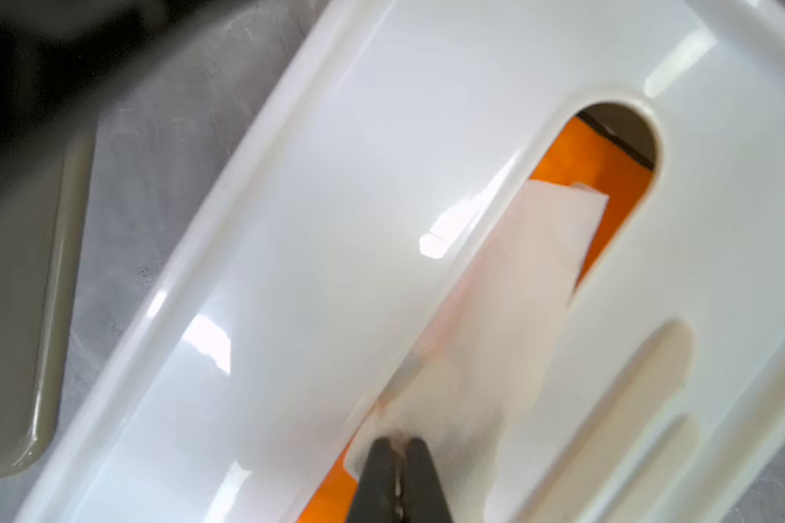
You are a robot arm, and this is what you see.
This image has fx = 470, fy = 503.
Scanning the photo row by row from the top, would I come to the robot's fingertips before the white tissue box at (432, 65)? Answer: No.
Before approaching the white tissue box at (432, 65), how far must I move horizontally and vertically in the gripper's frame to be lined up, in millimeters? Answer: 8 millimeters right, 66 millimeters up.
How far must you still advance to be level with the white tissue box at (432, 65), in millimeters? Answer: 40 millimeters.
